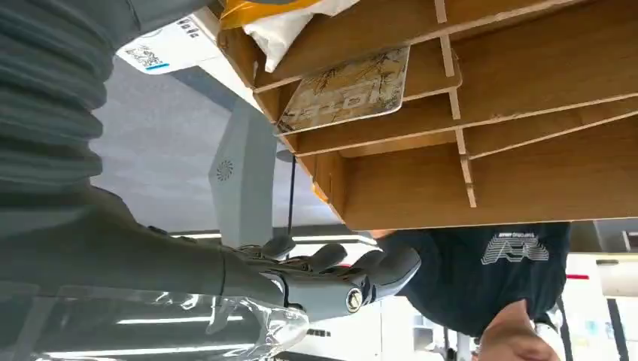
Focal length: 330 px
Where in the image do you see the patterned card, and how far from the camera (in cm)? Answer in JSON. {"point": [349, 90], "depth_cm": 13}
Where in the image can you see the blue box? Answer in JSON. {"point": null}
